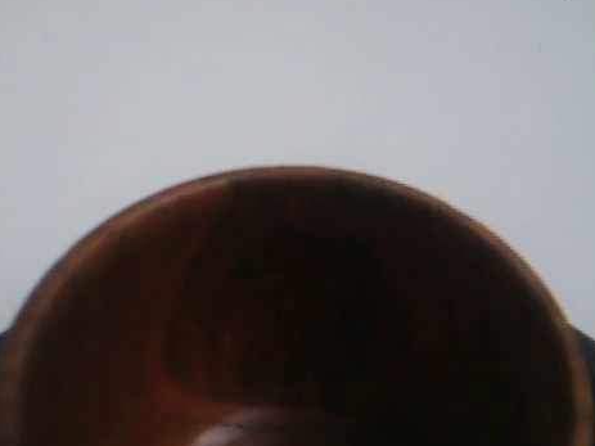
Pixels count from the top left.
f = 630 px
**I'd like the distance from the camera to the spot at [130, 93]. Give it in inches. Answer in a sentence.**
The z-distance from the camera to the spot at [130, 93] is 9.2 in.

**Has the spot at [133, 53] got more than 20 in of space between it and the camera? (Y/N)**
N.

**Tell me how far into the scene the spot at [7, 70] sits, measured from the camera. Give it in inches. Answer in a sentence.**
Relative to the camera, the spot at [7, 70] sits at a depth of 9.4 in.

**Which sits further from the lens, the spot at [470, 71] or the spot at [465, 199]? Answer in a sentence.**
Comparing the spot at [470, 71] and the spot at [465, 199], the more distant object is the spot at [470, 71].

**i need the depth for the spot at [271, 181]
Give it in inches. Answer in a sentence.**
The camera sees the spot at [271, 181] at a depth of 4.2 in.

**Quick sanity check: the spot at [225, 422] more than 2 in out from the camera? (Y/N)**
Y.

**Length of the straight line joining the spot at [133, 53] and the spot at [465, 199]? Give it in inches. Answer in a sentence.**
The spot at [465, 199] lies at a distance from the spot at [133, 53] of about 5.6 in.

